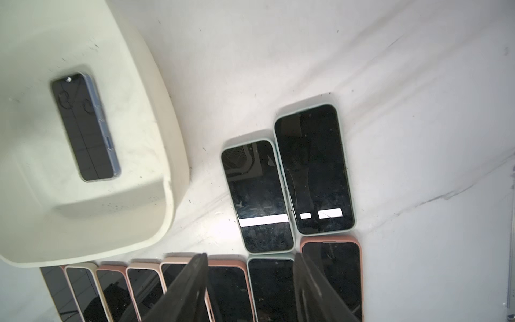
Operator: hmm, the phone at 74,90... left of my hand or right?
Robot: left
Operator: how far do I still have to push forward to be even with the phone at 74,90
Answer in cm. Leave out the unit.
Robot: 21.6
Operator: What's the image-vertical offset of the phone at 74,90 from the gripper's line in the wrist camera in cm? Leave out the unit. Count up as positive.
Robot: 5.7
